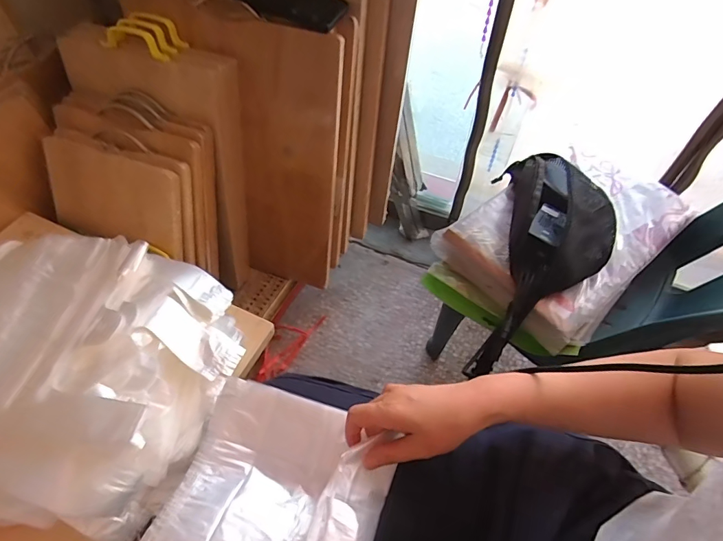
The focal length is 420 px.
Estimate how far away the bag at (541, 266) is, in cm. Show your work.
Opposite edges: (520, 160), (486, 374)
Real size: about 32.1 cm
Size in the image = sqrt((520 - 486)^2 + (374 - 160)^2) = 217 px
Depth = focal length * real size / size in the image = 420 * 32.1 / 217 = 62.1 cm
